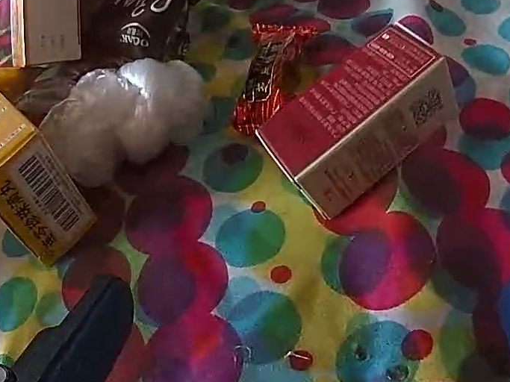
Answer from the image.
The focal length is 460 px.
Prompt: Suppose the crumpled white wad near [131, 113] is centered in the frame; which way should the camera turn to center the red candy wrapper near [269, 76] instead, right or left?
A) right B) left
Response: A) right

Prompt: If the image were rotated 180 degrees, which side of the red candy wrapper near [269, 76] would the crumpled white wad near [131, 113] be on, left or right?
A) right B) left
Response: A) right

